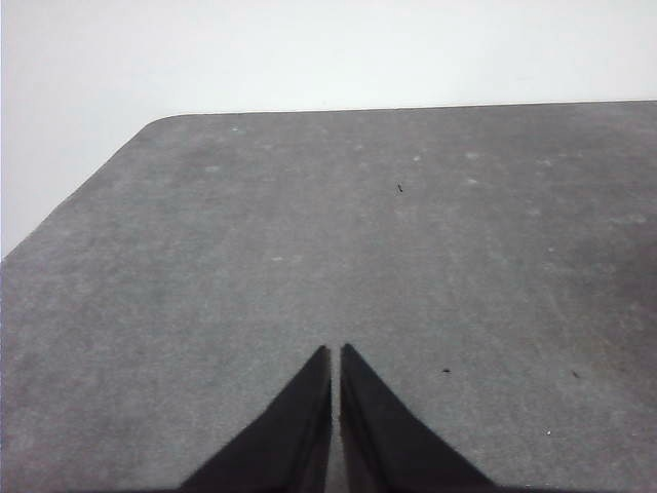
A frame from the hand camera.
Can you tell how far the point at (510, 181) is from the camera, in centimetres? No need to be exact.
approximately 48 cm
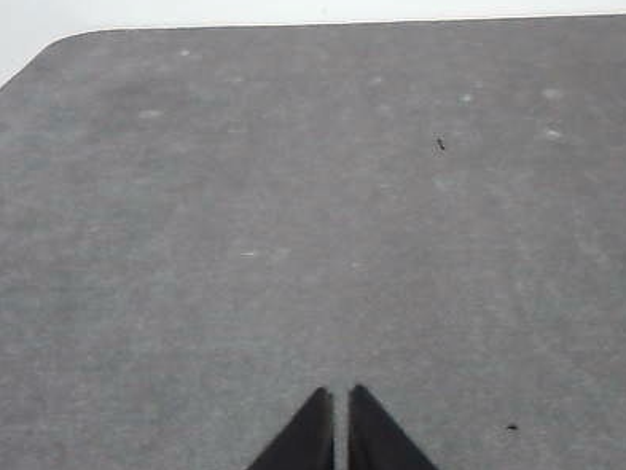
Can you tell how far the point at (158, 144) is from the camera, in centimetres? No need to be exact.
approximately 50 cm
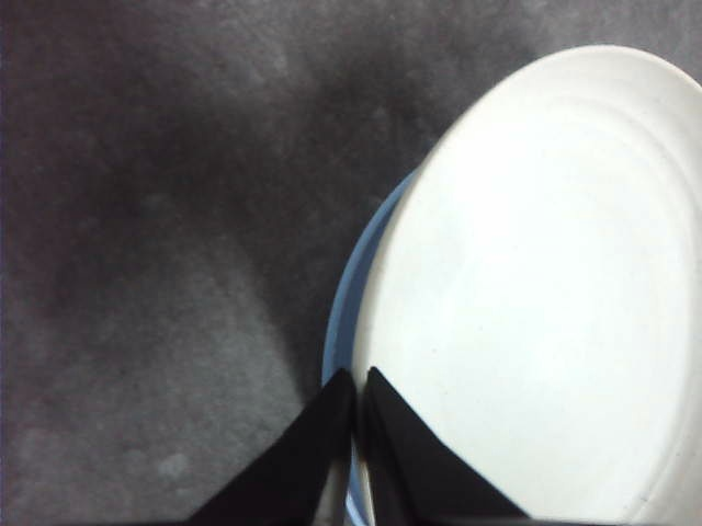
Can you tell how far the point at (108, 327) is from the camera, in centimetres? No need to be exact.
approximately 17 cm
